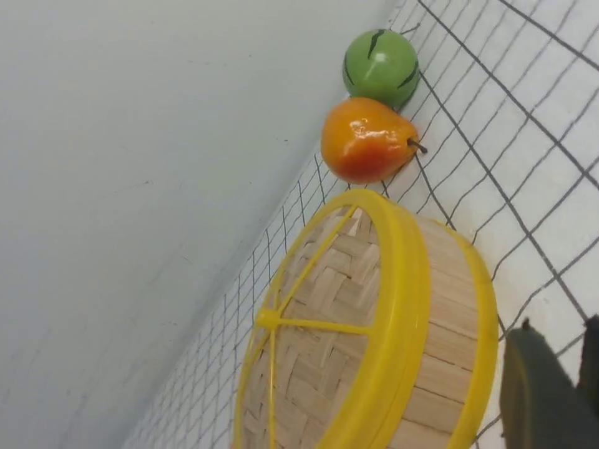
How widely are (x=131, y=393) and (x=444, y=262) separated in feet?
2.518

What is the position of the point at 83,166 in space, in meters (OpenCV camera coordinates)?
(-0.281, -0.076, 0.759)

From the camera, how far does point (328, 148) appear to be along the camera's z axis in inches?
21.31

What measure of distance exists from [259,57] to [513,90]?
392 millimetres

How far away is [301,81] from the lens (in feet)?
2.505

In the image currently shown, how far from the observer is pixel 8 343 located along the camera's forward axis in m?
0.872

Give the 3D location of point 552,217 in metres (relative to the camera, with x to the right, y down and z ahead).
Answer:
(0.156, -0.004, 0.342)

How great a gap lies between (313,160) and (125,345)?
0.432 meters

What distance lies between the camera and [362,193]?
1.349 ft

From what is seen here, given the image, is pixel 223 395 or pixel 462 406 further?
pixel 223 395

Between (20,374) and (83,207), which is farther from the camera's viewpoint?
(20,374)

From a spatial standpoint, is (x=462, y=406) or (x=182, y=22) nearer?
(x=462, y=406)

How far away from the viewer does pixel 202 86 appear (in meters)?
0.739

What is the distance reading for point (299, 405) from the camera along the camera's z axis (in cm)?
37.0

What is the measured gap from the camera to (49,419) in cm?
96.1

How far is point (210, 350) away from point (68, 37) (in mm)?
461

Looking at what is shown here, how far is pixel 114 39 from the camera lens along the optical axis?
2.266 feet

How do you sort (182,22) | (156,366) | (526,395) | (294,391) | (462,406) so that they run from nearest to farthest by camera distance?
(526,395) < (462,406) < (294,391) < (182,22) < (156,366)

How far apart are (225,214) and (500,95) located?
0.486 metres

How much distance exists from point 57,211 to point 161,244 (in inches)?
5.74

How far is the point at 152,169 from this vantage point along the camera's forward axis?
2.558 ft

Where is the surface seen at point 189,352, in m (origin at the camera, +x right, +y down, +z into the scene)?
(-0.182, 0.212, 0.946)

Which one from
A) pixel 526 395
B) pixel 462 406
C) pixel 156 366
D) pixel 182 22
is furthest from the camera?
pixel 156 366
